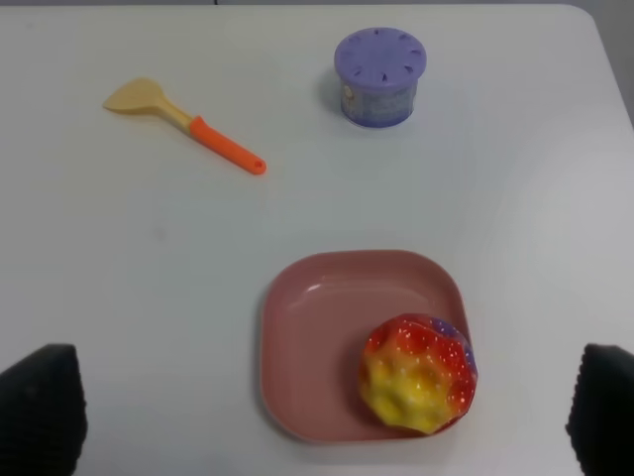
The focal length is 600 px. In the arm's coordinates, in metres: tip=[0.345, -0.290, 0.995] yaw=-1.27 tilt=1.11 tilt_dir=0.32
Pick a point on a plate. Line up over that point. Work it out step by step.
Plate: pixel (327, 327)
Spot straight below the gripper: below the picture
Error right in the picture ≈ 0.006 m
Error up in the picture ≈ 0.164 m
Picture right, in the arm's axes = (cos(yaw), sin(yaw)) = (cos(-1.27), sin(-1.27)) = (0.296, -0.955)
Picture up, in the arm's axes = (-sin(yaw), cos(yaw)) = (0.955, 0.296)
Move = error right × picture right + error up × picture up = 0.006 × (0.296, -0.955) + 0.164 × (0.955, 0.296) = (0.158, 0.043) m
New position = tip + move = (0.345, -0.290) + (0.158, 0.043) = (0.503, -0.247) m
Distance to move = √(0.158² + 0.043²) = 0.164 m
Already lined up (within 0.02 m)? 0.164 ≥ 0.02, so no
